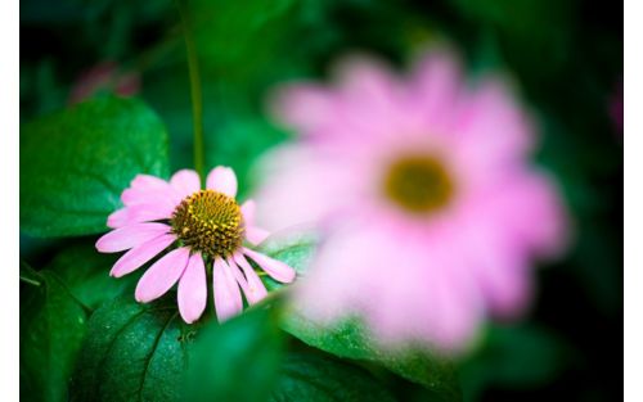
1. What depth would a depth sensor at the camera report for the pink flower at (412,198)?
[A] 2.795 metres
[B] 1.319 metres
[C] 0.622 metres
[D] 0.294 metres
[D]
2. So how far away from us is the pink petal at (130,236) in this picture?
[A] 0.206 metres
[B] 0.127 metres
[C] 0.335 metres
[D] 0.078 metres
[C]
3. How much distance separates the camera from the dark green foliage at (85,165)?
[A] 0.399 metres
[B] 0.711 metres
[A]
